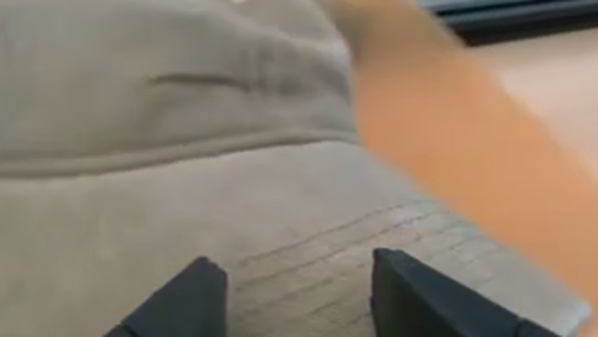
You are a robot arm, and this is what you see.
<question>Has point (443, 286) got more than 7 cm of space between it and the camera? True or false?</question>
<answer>True.</answer>
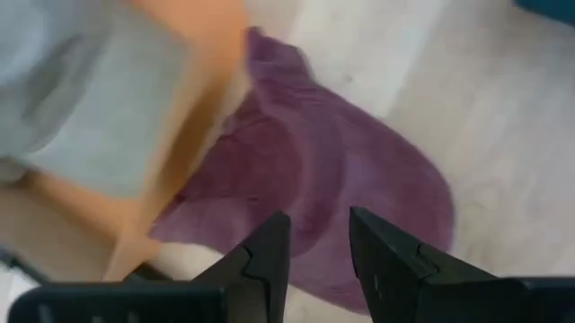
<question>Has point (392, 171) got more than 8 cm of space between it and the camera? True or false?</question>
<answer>True.</answer>
